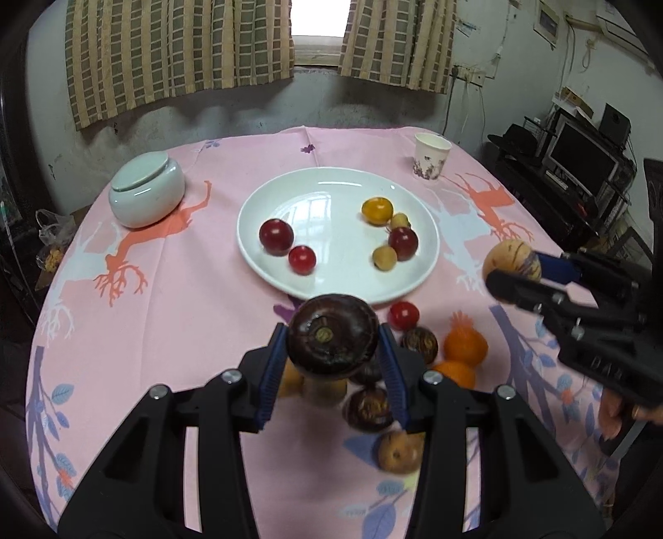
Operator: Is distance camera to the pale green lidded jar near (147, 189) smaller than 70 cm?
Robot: yes
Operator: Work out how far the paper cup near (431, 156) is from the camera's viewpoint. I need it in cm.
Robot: Its depth is about 40.5 cm.
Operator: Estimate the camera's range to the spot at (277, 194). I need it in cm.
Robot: The camera is 35.6 cm from the spot at (277, 194).
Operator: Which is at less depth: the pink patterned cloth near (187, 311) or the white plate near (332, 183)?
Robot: The pink patterned cloth is in front.
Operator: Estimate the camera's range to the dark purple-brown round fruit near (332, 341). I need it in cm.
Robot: I'd estimate 10.6 cm.
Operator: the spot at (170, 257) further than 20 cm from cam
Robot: yes
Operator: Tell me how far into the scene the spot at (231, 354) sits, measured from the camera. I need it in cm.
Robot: Close to 21.9 cm.
